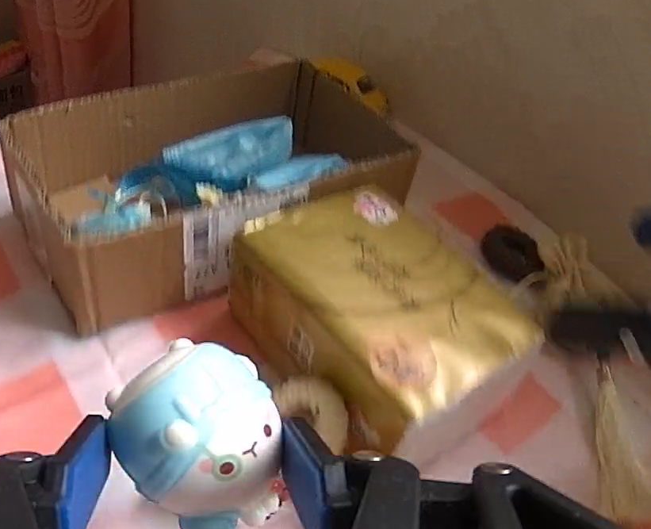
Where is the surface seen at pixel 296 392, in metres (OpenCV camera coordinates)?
(-0.012, 0.056, 0.254)

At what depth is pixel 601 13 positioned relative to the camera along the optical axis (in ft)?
1.169

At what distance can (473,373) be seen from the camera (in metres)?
0.243

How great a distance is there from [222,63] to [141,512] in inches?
24.53

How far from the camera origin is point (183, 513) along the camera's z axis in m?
0.142

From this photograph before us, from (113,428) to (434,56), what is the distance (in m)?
0.436

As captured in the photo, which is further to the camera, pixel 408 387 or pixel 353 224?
pixel 353 224

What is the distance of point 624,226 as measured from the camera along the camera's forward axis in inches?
15.80

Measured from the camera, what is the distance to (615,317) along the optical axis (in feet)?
0.592

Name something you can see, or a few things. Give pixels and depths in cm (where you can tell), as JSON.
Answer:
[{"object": "cardboard box", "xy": [125, 201]}, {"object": "blue-and-white plush toy", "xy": [201, 439], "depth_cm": 13.6}]

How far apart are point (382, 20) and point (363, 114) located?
0.167 metres

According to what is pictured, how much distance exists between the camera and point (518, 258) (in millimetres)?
383

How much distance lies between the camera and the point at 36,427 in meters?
0.249

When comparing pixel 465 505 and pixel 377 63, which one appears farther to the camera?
pixel 377 63

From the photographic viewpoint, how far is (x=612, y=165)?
0.395 m

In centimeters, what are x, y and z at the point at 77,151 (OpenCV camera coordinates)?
(-16.0, -7.7, 36.0)

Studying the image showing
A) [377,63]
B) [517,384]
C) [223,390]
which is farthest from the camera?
[377,63]

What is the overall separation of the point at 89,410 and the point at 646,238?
0.287 meters
